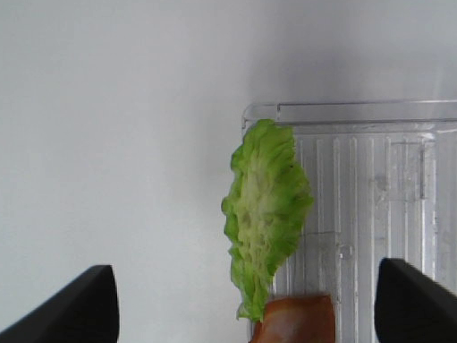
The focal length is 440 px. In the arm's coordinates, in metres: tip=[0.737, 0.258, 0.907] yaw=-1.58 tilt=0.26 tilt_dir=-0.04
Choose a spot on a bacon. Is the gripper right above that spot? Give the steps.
Bacon: pixel (296, 330)
Going straight down, the gripper lands at: (238, 223)
Gap right in the picture ≈ 0.042 m
Gap up in the picture ≈ -0.088 m
Picture right, in the arm's axes = (cos(yaw), sin(yaw)) = (cos(-1.58), sin(-1.58)) = (-0.009, -1.000)
Picture up, in the arm's axes = (-sin(yaw), cos(yaw)) = (1.000, -0.009)
Move = gap right * picture right + gap up * picture up = 0.042 * (-0.009, -1.000) + (-0.088) * (1.000, -0.009) = (-0.088, -0.041) m
New position = tip + move = (0.737, 0.258) + (-0.088, -0.041) = (0.649, 0.217) m
Distance to move = sqrt((-0.088)^2 + (-0.041)^2) = 0.097 m
Lined up (within 0.02 m)? 0.097 >= 0.02, so no
